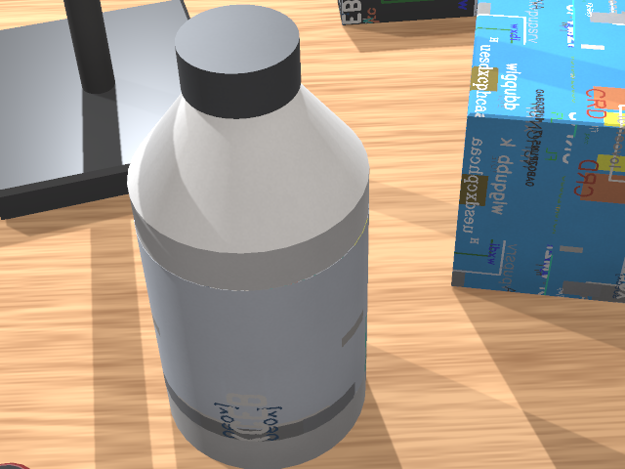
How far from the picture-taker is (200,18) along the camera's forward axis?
10.19 inches

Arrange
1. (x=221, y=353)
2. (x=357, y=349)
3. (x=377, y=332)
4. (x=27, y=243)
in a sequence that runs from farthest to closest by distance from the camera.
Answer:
(x=27, y=243) > (x=377, y=332) > (x=357, y=349) > (x=221, y=353)

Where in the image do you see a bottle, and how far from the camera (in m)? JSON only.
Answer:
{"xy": [254, 246], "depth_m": 0.257}

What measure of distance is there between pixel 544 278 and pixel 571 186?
0.043 metres

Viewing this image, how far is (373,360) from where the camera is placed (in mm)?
352

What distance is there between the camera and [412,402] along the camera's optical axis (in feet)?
1.111

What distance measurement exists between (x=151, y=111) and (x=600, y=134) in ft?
0.623

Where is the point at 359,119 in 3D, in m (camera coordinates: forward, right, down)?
(0.447, 0.020, -0.049)

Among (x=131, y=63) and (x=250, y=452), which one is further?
(x=131, y=63)

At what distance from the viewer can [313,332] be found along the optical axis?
0.284m

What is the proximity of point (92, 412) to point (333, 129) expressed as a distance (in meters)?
0.133

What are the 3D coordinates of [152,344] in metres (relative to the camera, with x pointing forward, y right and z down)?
(0.359, -0.055, 0.038)

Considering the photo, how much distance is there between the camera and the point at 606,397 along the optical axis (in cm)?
33.8

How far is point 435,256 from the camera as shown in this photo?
38.6 cm

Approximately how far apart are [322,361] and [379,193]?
0.427ft

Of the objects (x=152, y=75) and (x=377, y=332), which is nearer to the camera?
(x=377, y=332)

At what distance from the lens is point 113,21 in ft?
1.574

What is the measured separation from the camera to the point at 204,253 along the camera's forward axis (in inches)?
10.21
